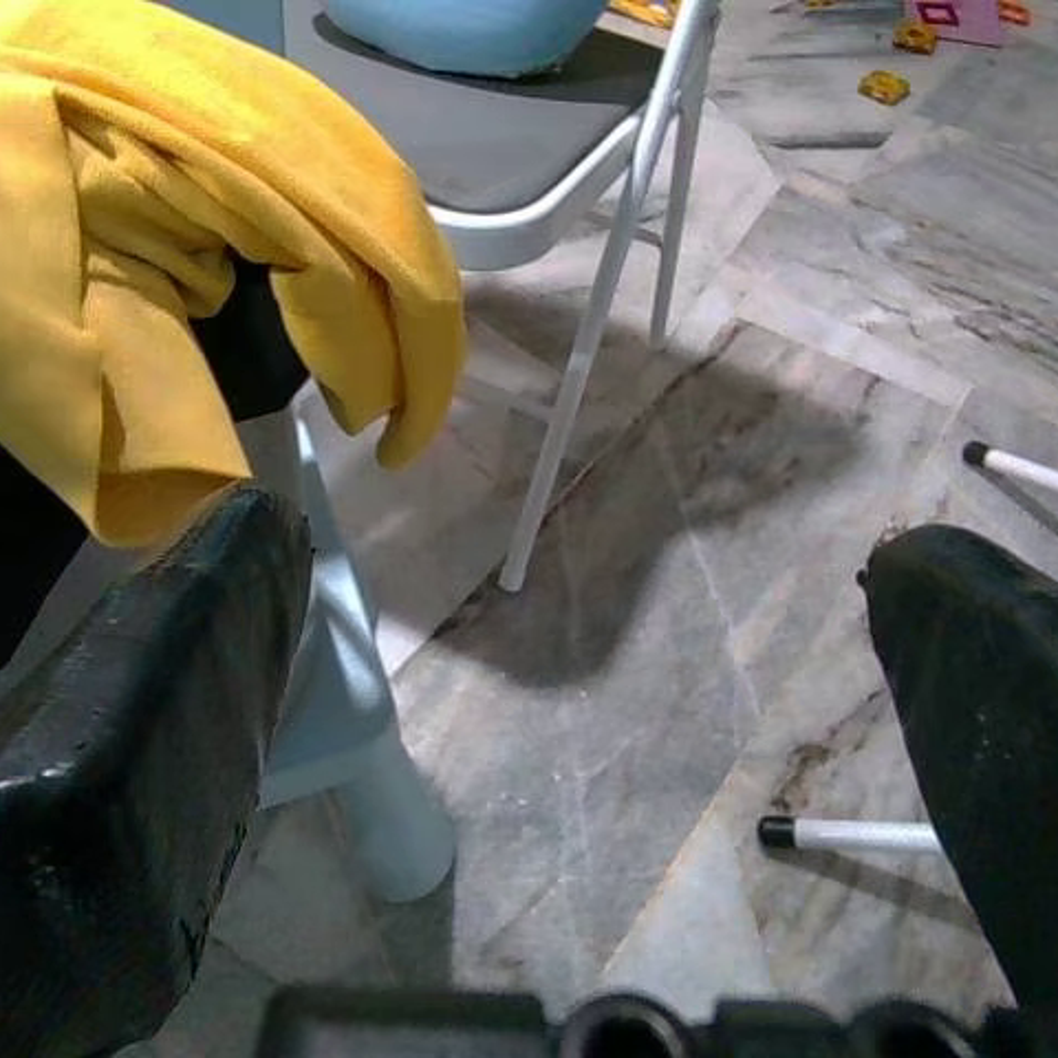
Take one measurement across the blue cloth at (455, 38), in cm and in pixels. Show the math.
Real span ~ 20.4 cm
Edge pixels: (358, 38), (583, 38)
Span in pixels = 583 - 358 = 225 px
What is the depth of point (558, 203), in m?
0.665
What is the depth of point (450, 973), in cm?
74.4
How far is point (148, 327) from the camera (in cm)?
24.5
